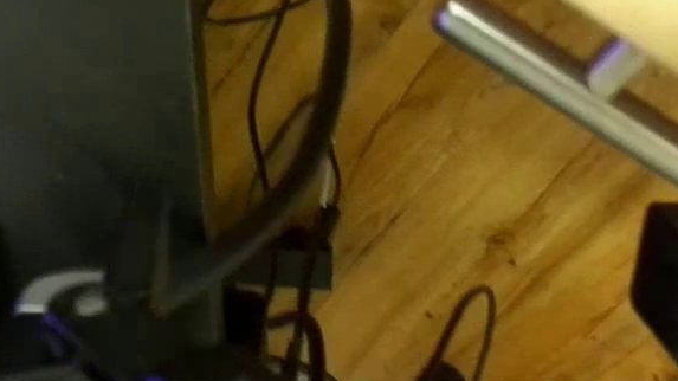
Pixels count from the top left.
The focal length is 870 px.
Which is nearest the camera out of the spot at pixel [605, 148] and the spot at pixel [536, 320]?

the spot at pixel [605, 148]

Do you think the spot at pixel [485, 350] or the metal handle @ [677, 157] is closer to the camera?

the metal handle @ [677, 157]

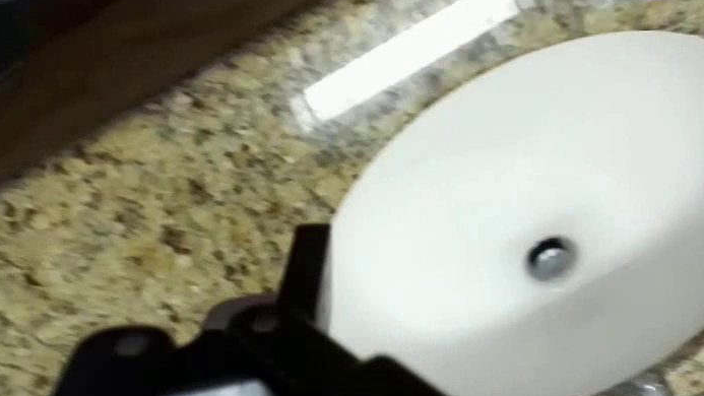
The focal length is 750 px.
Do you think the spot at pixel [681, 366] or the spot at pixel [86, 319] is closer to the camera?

the spot at pixel [86, 319]

